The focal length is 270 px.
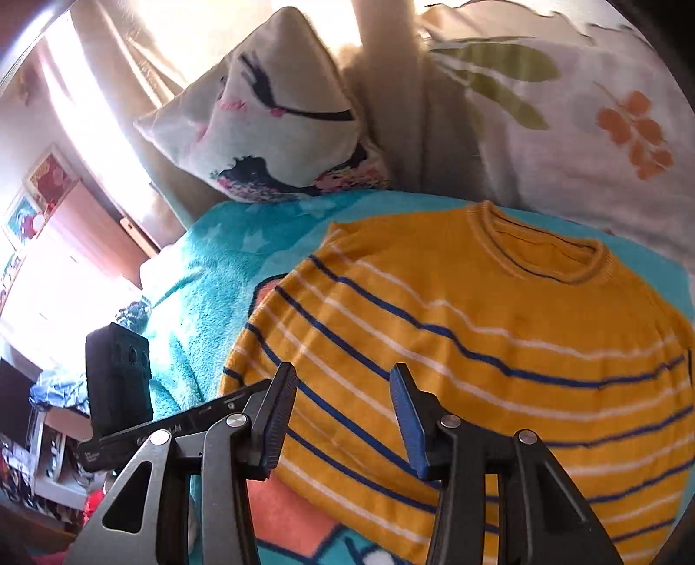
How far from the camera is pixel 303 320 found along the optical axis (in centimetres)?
21.7

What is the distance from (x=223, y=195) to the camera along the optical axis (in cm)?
57.1

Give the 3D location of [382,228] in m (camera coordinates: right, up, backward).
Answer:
(0.038, 0.069, -0.256)

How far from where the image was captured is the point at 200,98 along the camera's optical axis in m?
0.220

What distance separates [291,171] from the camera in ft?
1.007

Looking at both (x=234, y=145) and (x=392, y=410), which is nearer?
(x=392, y=410)

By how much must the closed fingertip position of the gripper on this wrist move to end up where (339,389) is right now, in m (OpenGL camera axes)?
(-0.004, -0.025, -0.045)

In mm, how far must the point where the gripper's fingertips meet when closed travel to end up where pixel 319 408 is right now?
58

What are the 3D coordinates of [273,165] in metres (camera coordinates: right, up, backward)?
(-0.088, 0.166, -0.296)

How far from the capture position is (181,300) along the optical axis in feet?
1.148

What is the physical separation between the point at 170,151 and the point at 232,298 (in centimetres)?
28.4

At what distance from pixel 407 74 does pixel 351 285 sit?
233 mm

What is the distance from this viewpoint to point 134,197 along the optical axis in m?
0.767

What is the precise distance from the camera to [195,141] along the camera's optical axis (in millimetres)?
286

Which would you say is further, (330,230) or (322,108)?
(330,230)

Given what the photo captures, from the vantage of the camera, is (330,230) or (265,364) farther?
(330,230)

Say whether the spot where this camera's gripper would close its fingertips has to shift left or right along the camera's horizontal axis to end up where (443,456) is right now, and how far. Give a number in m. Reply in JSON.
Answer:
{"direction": "right", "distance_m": 0.027}

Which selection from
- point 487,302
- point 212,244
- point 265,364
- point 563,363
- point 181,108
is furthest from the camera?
point 212,244

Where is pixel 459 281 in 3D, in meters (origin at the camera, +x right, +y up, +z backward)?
(0.091, 0.013, -0.196)

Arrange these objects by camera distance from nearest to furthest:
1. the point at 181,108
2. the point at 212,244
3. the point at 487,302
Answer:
the point at 487,302
the point at 181,108
the point at 212,244

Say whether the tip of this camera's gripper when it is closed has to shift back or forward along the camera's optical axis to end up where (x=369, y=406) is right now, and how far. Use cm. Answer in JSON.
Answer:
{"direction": "forward", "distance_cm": 3.3}

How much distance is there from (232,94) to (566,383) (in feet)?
1.226

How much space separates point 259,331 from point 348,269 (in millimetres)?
95

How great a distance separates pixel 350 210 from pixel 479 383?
9.74 inches

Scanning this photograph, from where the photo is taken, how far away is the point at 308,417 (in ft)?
0.551

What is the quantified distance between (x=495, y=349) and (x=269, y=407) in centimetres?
14.4

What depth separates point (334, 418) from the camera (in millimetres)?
164
